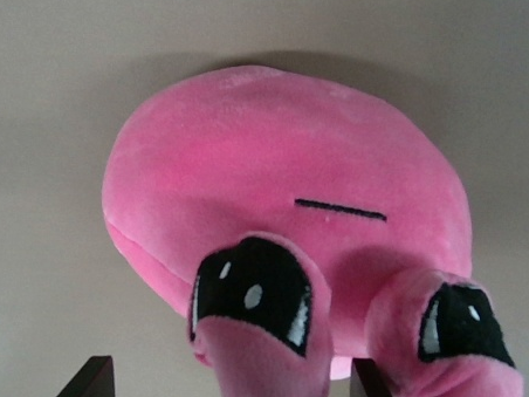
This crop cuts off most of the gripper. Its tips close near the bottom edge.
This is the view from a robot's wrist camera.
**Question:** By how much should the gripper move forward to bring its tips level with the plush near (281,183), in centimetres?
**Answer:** Around 1.0 cm

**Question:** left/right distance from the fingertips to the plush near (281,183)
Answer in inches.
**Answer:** 0.7 in to the right

